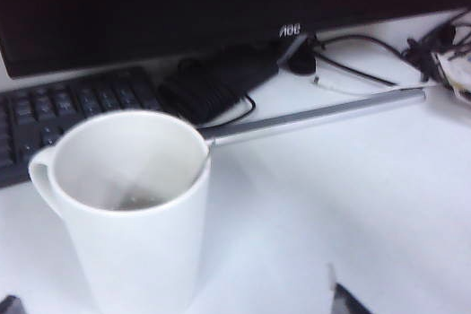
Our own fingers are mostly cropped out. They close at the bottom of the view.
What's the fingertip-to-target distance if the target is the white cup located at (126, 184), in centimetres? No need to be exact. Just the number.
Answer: 18
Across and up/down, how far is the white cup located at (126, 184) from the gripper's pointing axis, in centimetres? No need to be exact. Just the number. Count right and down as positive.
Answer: [-5, 8]
